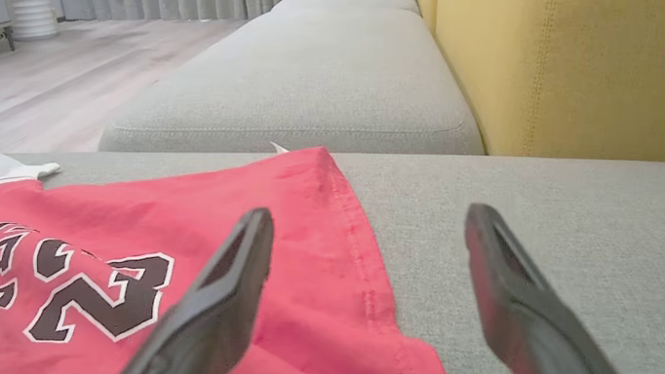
Give me the range from the camera to the point at (195, 326). Measure in cm. No need to be exact. Number only. 8
Give me the range from the camera to the point at (299, 154). Measure in cm. No need to be exact. Number only. 39
Give me the range from the camera to the point at (95, 69). Measure in cm. No need to be exact. Number only. 244
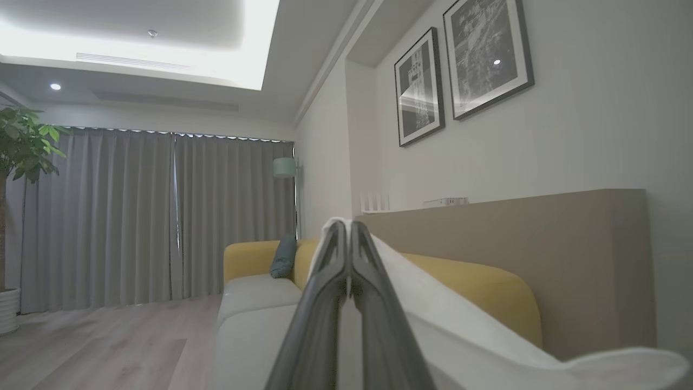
Give me the range from the camera to the point at (175, 18). Measure in cm. No need to be exact. Number only. 215
Give me the range from the camera to the point at (582, 338). Measure in cm. No need to be exact. Number only. 68
Give me the range from the camera to the point at (367, 38). Measure in cm. No need to be exact. Number only. 190
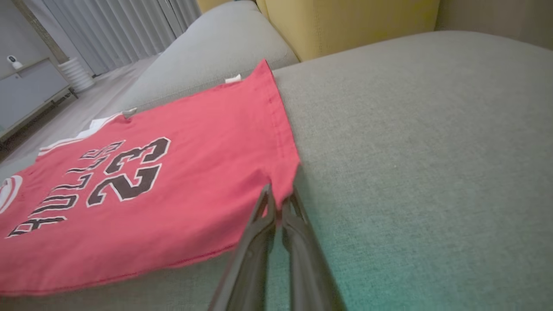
Give me the range from the camera to the point at (257, 21). Measure in cm. No need to be exact. Number only. 93
Give me the range from the camera to the point at (460, 18). Measure in cm. No need to be exact. Number only. 43
Give me the range from the camera to the point at (131, 93). Measure in cm. No need to be exact. Number only. 61
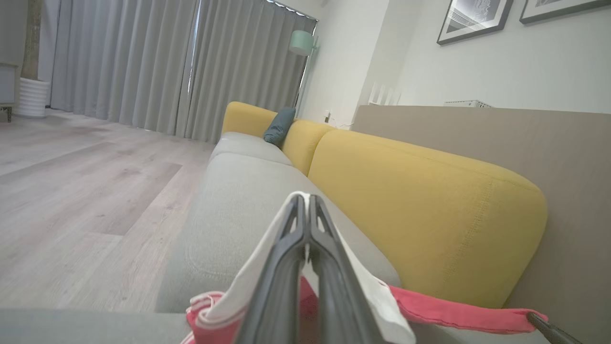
Give me the range from the camera to the point at (104, 16). Measure in cm. No need to be exact. Number only. 264
Give me the range from the camera to the point at (139, 63). Measure in cm. No need to be exact. Number only. 288
Give me the range from the camera to the point at (508, 156). Measure in cm. No need to be exact. Number only. 75
